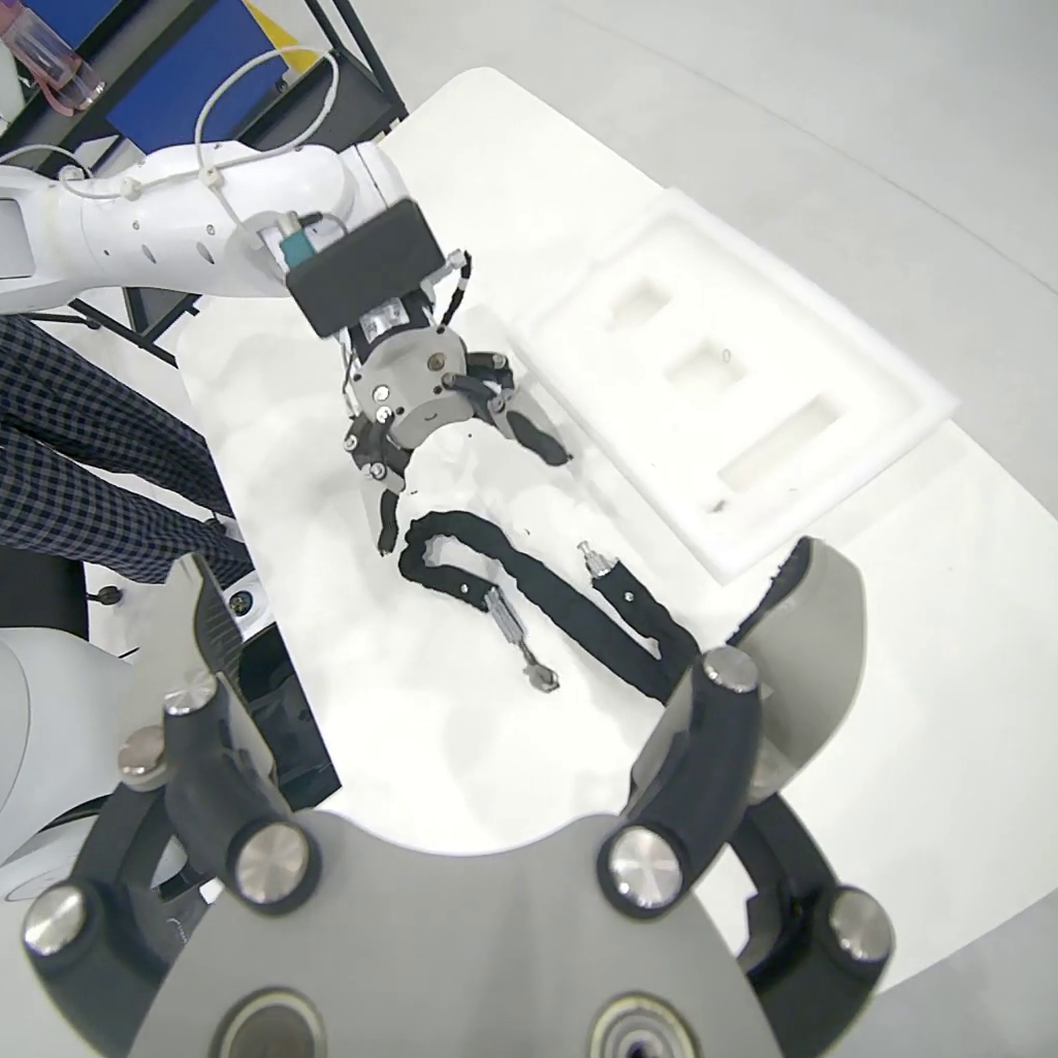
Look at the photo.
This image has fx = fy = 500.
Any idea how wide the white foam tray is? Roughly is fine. About 213 mm.
